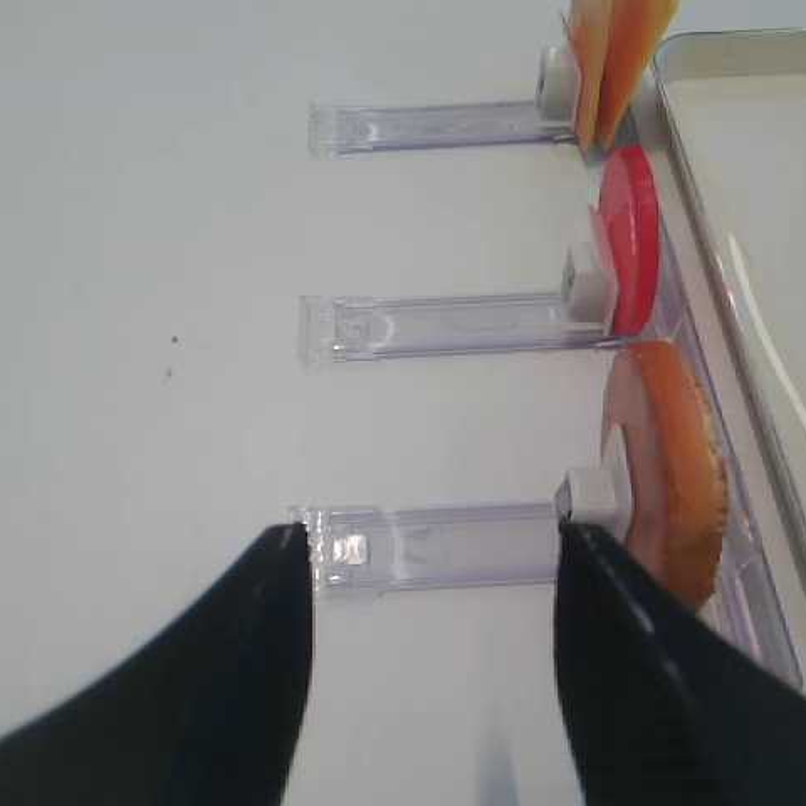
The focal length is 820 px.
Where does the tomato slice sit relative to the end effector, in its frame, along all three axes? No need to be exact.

You'd move 84 mm to the right, 8 mm up and 244 mm forward.

